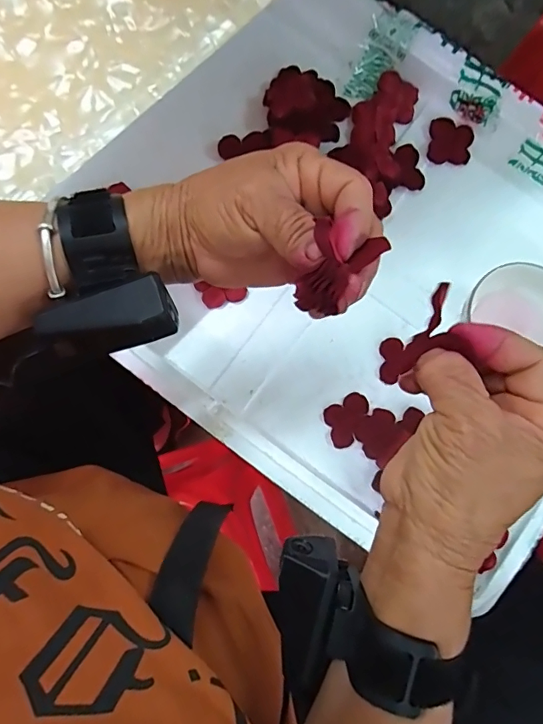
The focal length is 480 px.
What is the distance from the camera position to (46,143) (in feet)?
0.989

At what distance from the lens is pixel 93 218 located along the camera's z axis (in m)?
0.257

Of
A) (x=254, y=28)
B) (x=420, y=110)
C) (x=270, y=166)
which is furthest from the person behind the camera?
(x=420, y=110)

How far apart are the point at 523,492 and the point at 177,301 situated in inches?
14.91

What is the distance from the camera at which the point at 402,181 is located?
0.507 m

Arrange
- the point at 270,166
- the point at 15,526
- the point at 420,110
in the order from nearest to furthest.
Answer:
the point at 15,526
the point at 270,166
the point at 420,110

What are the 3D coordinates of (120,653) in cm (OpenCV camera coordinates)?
(-6.0, 11.5, 18.8)

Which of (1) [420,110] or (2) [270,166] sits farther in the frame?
(1) [420,110]

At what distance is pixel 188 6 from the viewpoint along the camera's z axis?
318mm

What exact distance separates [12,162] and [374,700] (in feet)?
1.160

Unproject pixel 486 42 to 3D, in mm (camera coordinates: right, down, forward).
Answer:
(502, -748, 1118)

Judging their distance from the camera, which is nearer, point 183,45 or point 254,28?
point 183,45

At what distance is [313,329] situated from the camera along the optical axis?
49.7 cm

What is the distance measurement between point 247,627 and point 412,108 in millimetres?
523

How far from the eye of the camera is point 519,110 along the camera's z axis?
19.13 inches

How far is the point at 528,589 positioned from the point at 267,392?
0.290 metres

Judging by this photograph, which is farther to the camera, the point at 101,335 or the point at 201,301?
the point at 201,301

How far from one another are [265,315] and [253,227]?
25.6 centimetres

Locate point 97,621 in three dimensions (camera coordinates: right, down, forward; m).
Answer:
(-0.072, 0.107, 0.197)

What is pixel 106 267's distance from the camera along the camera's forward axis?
259 mm

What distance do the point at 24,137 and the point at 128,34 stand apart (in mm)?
98

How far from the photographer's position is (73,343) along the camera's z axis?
9.96 inches

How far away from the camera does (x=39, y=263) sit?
252 mm
